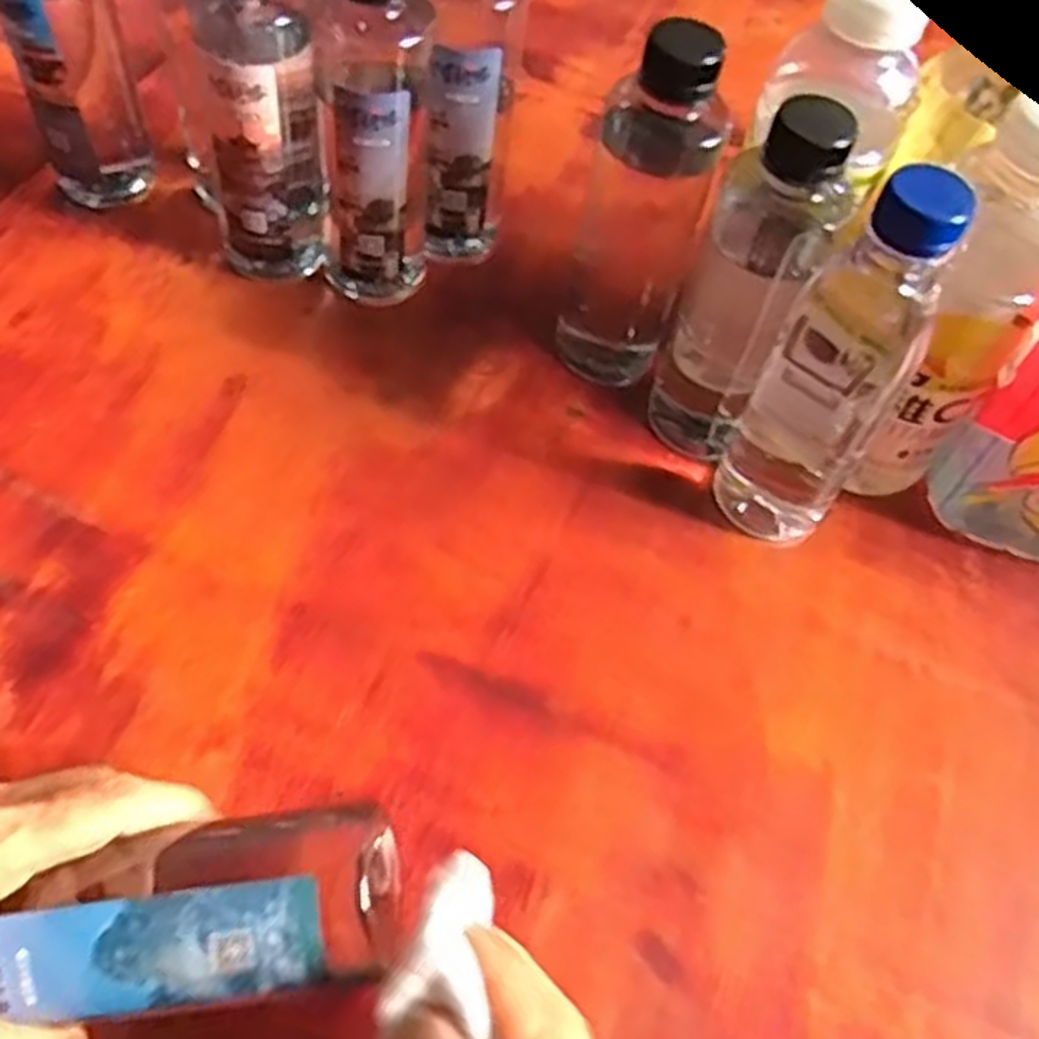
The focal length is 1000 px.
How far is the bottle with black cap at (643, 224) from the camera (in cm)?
46.0
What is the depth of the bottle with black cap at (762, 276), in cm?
44.2
